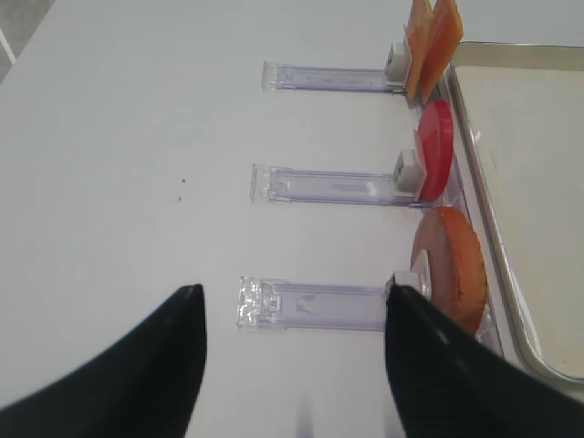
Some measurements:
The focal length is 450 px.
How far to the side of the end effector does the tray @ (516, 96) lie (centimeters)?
right by 21
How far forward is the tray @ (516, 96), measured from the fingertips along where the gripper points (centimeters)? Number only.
32
